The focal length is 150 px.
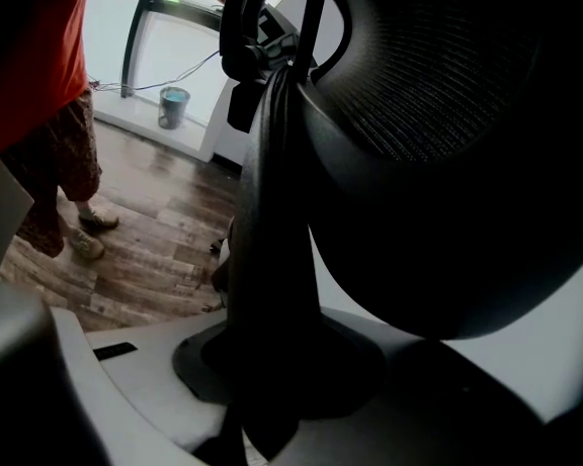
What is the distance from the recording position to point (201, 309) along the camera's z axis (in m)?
0.72

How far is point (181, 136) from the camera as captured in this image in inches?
36.84

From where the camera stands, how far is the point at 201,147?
3.272 ft

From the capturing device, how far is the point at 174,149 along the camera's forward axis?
97.1cm
